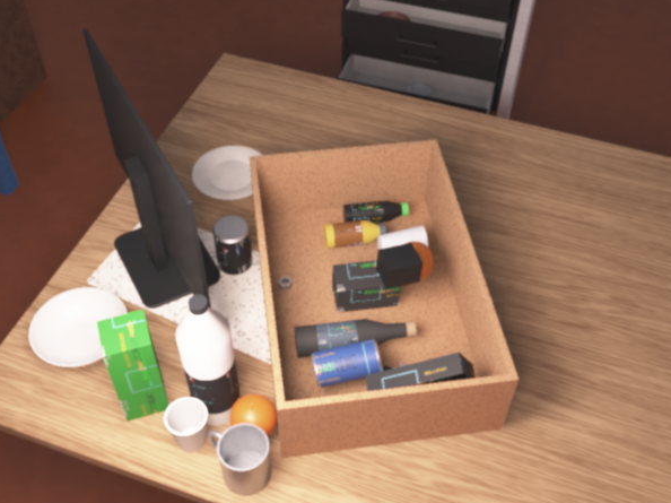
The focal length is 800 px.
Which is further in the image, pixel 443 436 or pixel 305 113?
pixel 305 113

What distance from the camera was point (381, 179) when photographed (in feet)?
5.769

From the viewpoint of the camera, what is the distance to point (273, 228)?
1.763 metres

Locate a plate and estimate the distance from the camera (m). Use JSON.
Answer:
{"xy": [225, 172], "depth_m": 1.876}

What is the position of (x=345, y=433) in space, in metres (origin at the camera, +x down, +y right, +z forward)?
(0.312, 0.017, 1.376)

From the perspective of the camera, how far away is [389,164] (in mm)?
1728

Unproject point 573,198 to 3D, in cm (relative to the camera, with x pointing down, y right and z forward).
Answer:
(-12.2, 54.7, 183.9)

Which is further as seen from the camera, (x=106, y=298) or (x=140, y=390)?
(x=106, y=298)

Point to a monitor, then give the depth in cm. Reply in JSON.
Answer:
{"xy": [153, 205], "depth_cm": 153.5}

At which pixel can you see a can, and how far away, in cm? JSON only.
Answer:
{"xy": [233, 245], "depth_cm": 160.4}

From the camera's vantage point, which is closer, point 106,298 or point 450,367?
point 450,367

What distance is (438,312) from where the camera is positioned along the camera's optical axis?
1619mm

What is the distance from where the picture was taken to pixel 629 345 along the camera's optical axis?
1.576m

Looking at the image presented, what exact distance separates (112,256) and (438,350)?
717mm

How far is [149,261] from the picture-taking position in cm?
168.8

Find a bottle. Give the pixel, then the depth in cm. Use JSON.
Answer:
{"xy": [347, 334], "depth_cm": 151.3}

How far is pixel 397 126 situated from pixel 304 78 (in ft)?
0.989

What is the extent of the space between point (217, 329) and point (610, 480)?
2.392 ft

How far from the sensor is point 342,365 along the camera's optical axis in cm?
144.0

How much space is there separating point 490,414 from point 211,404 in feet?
1.599

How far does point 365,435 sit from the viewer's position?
139.4 centimetres
